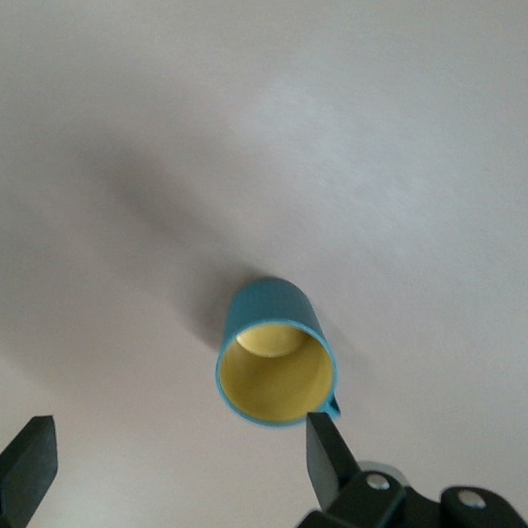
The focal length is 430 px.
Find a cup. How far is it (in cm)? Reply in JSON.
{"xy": [276, 361], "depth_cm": 36.5}
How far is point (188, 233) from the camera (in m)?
0.360
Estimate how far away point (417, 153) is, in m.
0.323
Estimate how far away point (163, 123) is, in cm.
33.6
